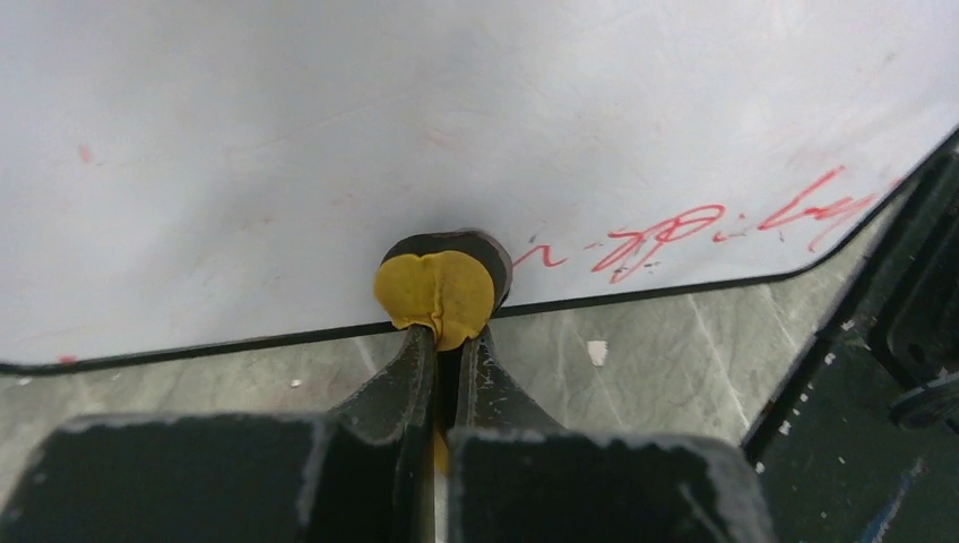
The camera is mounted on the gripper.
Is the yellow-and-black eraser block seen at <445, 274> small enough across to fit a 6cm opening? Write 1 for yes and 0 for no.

1

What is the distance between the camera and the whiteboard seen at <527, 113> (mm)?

It's about 112mm away.

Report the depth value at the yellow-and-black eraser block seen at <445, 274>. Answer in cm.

The camera is 12.4cm from the yellow-and-black eraser block seen at <445, 274>.

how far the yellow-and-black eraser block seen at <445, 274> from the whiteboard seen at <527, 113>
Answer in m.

About 0.044m apart.

